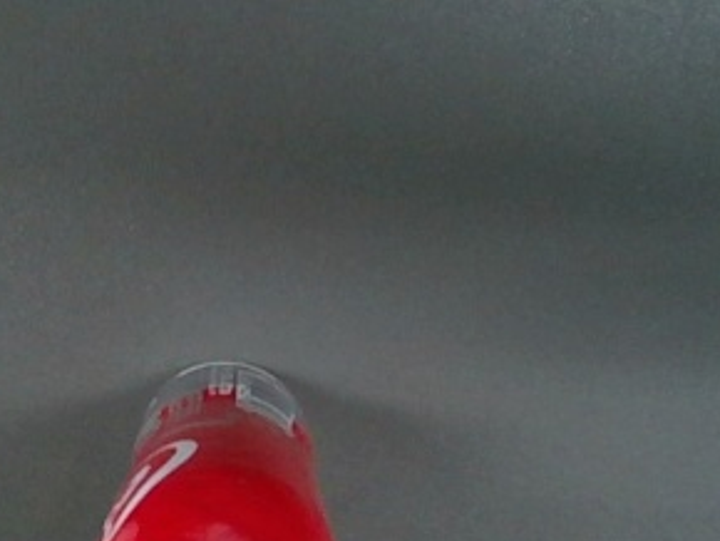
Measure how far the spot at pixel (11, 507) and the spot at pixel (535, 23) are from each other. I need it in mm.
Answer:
211
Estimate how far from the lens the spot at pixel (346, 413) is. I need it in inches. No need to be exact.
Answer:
12
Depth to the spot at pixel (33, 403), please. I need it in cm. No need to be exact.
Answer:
28
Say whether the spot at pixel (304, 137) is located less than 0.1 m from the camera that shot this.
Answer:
no
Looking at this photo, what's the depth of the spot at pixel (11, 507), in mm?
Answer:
281
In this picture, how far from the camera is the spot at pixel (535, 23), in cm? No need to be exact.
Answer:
29
